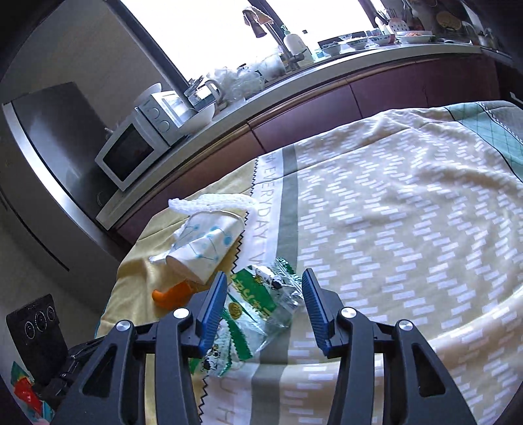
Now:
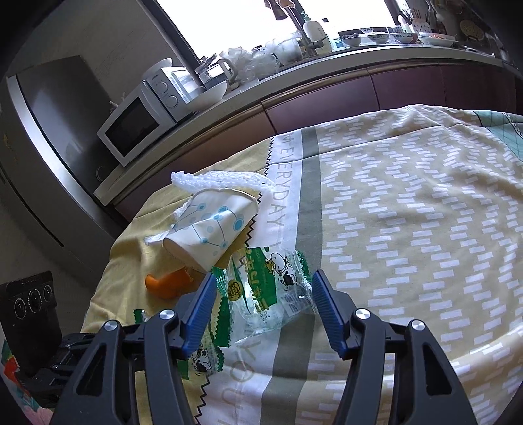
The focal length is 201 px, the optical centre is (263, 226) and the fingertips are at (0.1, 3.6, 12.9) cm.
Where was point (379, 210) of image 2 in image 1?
[347, 216]
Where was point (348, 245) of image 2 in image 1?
[320, 250]
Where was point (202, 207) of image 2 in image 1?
[196, 227]
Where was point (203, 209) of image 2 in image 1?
[198, 229]
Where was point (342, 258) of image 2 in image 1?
[314, 261]
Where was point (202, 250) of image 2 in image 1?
[198, 264]
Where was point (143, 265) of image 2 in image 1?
[148, 282]
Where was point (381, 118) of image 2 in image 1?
[353, 129]
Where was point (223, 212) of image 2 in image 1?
[214, 231]
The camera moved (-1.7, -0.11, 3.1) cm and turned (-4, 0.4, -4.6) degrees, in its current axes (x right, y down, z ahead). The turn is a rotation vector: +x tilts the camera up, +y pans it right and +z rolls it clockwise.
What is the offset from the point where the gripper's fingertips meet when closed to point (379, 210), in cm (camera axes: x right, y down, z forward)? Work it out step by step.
Same point in image 1: (347, 216)
Lens distortion: too large to triangulate
Depth by eye ~ 14.4 cm
Right of the camera ~ 9.6 cm
Down from the camera ~ -1.3 cm
Offset = (right, down, depth) - fingertips = (9.6, -1.3, 14.4) - (0.1, 3.6, 12.9) = (9.5, -4.9, 1.5) cm
Would the fingertips close on that exact spot? no
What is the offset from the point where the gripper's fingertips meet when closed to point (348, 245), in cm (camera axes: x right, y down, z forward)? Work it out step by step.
Same point in image 1: (320, 250)
Lens distortion: too large to triangulate
Depth by eye ~ 14.0 cm
Right of the camera ~ 6.4 cm
Down from the camera ~ 1.4 cm
Offset = (right, down, depth) - fingertips = (6.4, 1.4, 14.0) - (0.1, 3.6, 12.9) = (6.3, -2.2, 1.1) cm
Would the fingertips close on that exact spot? no
